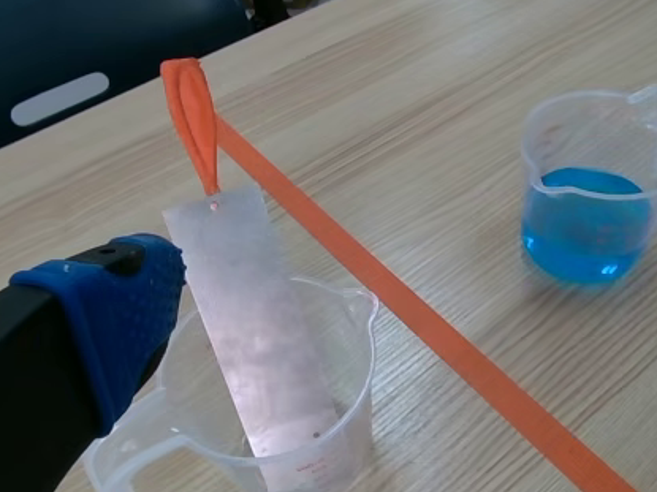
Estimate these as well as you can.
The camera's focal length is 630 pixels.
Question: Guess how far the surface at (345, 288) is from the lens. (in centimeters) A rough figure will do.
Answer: 40

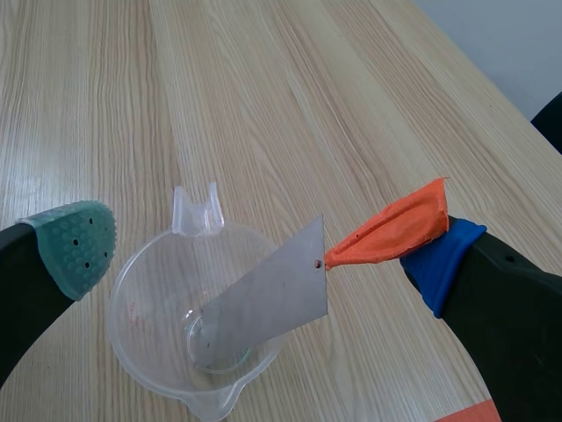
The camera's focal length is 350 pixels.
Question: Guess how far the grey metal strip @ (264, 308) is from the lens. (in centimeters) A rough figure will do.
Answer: 18

